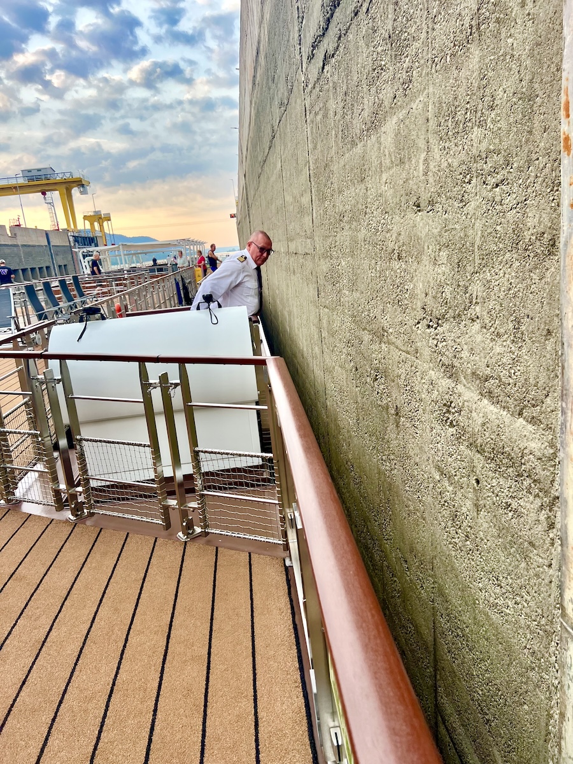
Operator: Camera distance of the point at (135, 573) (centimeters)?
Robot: 370.8cm
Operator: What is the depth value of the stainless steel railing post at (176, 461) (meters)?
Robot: 3.818m
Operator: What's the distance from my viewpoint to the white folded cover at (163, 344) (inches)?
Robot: 191.3in
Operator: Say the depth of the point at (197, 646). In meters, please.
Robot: 3.235m
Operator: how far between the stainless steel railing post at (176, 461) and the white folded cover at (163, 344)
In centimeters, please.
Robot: 125.6cm
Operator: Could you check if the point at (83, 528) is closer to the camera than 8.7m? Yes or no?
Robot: Yes
